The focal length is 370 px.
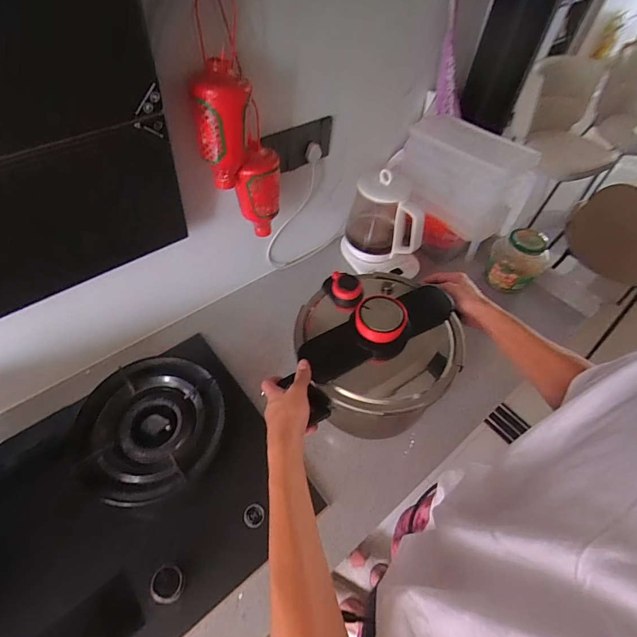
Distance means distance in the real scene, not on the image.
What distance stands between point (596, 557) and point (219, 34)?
63.7 centimetres

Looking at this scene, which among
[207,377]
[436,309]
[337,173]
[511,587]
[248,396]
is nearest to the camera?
[511,587]

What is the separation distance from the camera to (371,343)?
22.35 inches

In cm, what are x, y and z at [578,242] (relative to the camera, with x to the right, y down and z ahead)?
(97.6, -29.0, 143.4)

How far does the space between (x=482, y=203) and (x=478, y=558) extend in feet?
2.454

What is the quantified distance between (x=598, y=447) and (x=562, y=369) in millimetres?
281

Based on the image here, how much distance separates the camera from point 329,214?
1004 millimetres

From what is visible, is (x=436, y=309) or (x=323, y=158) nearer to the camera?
(x=436, y=309)

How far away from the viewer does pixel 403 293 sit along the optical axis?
651mm

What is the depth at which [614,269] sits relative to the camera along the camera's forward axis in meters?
1.509

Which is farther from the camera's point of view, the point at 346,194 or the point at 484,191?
the point at 346,194

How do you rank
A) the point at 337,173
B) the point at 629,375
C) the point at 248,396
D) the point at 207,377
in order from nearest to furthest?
1. the point at 629,375
2. the point at 207,377
3. the point at 248,396
4. the point at 337,173

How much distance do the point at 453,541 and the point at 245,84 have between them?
60.5 cm

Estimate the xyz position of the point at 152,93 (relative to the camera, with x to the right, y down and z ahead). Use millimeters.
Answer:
(-197, -267, 424)

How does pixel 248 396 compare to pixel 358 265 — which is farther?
pixel 358 265

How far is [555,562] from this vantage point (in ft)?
0.770

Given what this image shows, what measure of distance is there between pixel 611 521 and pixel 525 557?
0.219ft

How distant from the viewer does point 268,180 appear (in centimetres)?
64.9

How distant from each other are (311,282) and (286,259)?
0.094 meters

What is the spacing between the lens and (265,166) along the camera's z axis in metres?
0.627

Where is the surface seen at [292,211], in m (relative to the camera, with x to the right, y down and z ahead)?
(-0.064, -0.259, 0.887)

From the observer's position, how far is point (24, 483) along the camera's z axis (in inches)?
25.44

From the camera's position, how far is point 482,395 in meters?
0.819
